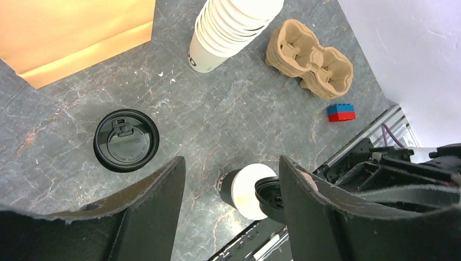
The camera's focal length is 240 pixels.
L/R of the brown paper bag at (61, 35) w.r.t. gripper	left
the black lid at (127, 137) depth estimate	36.2 centimeters
forward distance from the jaw tips along the approach axis to the brown paper bag	20.1 centimeters
